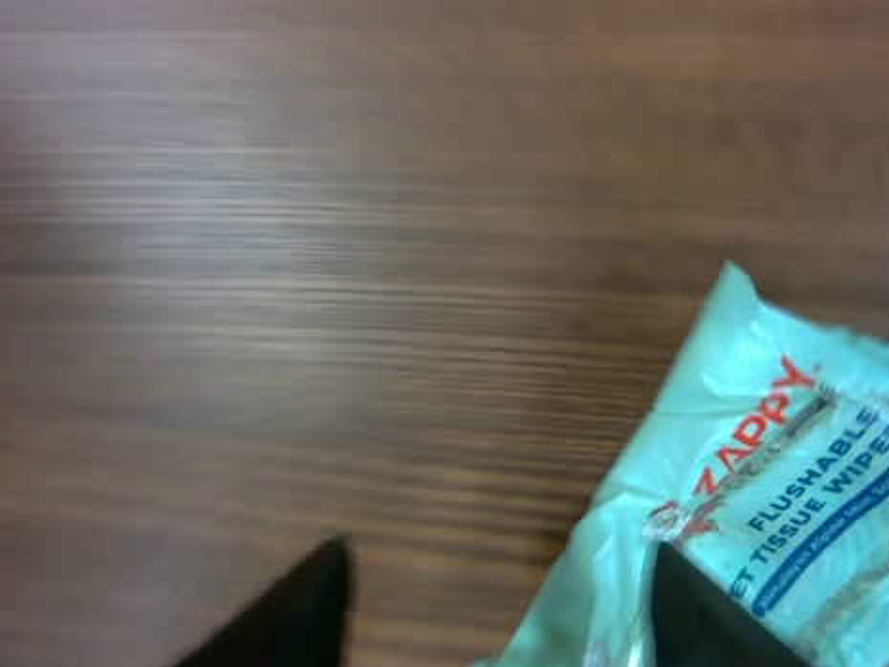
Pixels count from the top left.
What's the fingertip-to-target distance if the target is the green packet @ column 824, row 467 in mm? 92 millimeters
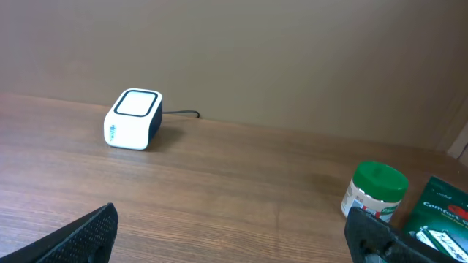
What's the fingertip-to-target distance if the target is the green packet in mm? 371 millimeters
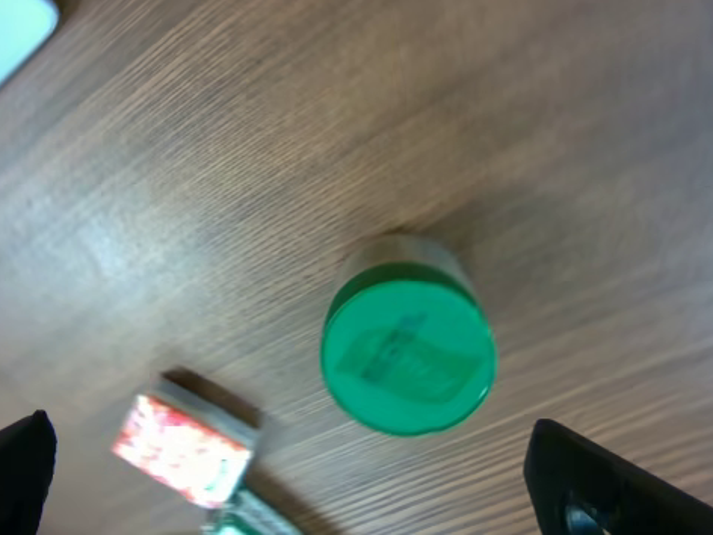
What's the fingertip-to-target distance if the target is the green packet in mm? 244 millimeters
